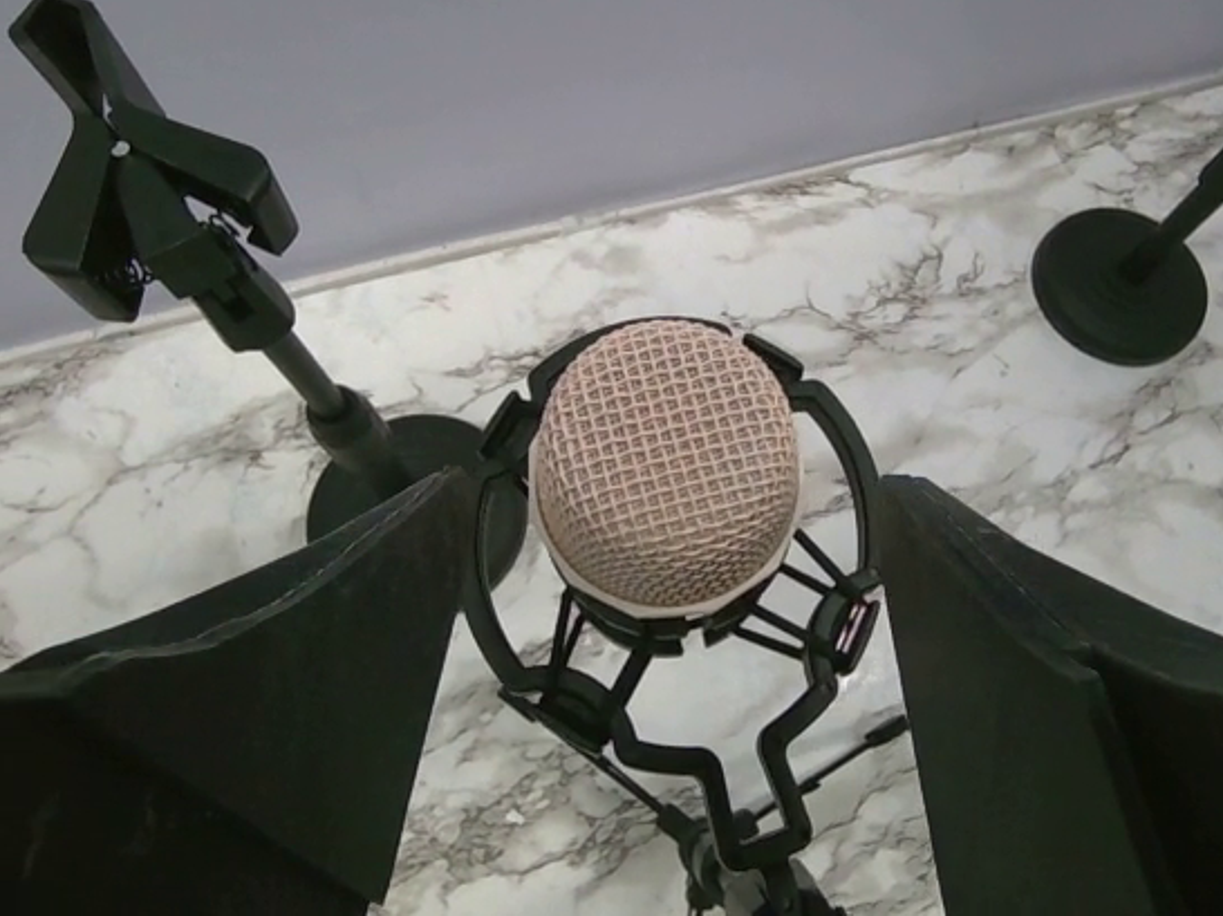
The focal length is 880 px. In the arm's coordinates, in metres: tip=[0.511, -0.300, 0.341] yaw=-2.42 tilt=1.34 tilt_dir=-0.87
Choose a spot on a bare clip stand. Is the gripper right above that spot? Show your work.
Bare clip stand: pixel (113, 231)
Where the gripper would land: (680, 499)
Error right in the image ~ -0.126 m
Error up in the image ~ 0.067 m
Image right, in the arm's axes = (cos(yaw), sin(yaw)) = (cos(-2.42), sin(-2.42)) = (-0.751, -0.661)
Image up, in the arm's axes = (-sin(yaw), cos(yaw)) = (0.661, -0.751)
Move = error right * image right + error up * image up = -0.126 * (-0.751, -0.661) + 0.067 * (0.661, -0.751) = (0.139, 0.033) m
Target = tip + move = (0.511, -0.300) + (0.139, 0.033) = (0.650, -0.267) m
Length of the move = sqrt(0.139**2 + 0.033**2) = 0.143 m
Lined up (within 0.02 m)? 0.143 >= 0.02, so no
